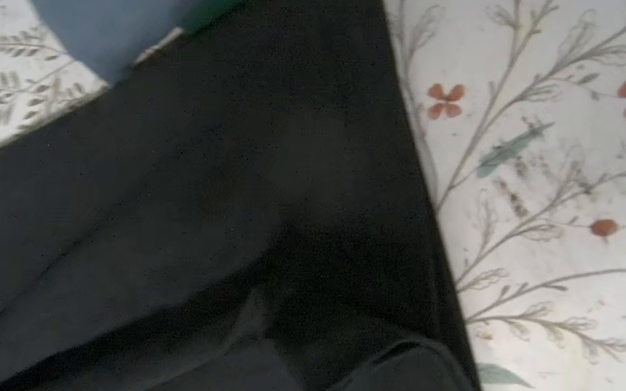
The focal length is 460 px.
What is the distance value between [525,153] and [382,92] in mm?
56

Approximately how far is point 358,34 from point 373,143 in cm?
3.6

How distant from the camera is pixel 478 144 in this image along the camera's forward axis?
181 mm

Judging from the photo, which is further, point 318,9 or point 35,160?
point 35,160

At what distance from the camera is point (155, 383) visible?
183 mm

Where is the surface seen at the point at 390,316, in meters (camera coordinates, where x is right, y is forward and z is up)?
(0.028, 0.169, -0.043)

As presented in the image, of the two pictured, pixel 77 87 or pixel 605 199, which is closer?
pixel 605 199

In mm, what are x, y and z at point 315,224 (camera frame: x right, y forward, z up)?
(0, 182, -12)

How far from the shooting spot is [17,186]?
215mm

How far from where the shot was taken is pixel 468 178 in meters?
0.181

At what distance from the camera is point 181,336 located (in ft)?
0.597

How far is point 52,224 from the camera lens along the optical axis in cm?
20.9

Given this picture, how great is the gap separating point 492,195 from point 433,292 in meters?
0.041

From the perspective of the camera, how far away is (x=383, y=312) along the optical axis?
170mm

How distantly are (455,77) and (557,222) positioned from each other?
0.062 metres

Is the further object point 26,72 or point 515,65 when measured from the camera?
point 26,72

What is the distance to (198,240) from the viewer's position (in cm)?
18.9

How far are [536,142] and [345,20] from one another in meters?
0.080

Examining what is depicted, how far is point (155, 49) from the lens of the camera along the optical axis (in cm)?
20.8

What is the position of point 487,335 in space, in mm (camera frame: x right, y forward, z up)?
(65, 175, -50)

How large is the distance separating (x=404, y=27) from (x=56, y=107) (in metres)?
0.168
